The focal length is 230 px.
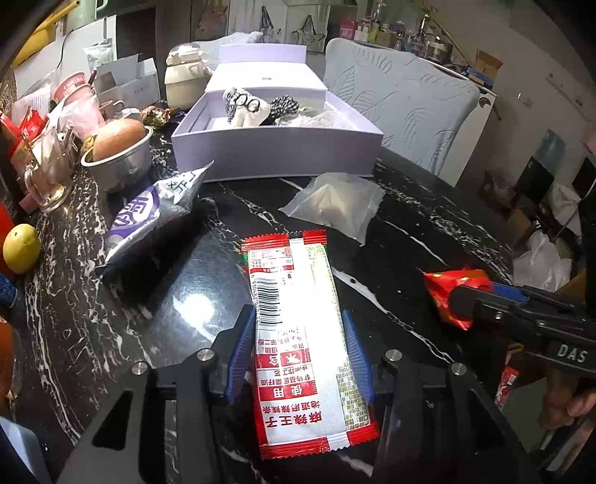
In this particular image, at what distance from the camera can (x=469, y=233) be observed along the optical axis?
0.711ft

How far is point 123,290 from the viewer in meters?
0.136

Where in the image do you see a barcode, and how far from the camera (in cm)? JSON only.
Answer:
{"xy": [269, 302], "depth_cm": 12.2}

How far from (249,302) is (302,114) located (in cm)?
29.7

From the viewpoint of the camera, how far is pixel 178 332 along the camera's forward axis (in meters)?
0.125

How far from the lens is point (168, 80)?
326mm

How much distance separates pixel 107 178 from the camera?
175 millimetres

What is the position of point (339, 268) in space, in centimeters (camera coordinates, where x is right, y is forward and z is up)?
(3.2, 16.9, -1.3)

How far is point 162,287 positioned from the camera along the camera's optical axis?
0.144m

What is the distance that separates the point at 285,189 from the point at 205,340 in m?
0.160

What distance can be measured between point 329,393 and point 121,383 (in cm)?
9.0

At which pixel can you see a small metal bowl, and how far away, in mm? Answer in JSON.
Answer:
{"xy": [123, 168], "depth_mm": 180}

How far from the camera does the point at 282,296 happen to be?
4.95 inches

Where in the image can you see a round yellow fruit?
(21, 248)

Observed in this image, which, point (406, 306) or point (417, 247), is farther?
point (417, 247)

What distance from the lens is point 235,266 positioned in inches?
6.38

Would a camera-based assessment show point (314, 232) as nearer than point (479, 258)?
Yes

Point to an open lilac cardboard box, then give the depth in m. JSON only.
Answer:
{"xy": [276, 156], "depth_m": 0.216}

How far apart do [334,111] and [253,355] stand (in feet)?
1.233

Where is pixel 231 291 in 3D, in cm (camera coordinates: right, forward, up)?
(-4.4, 14.9, -2.7)

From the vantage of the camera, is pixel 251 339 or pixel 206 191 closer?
pixel 251 339
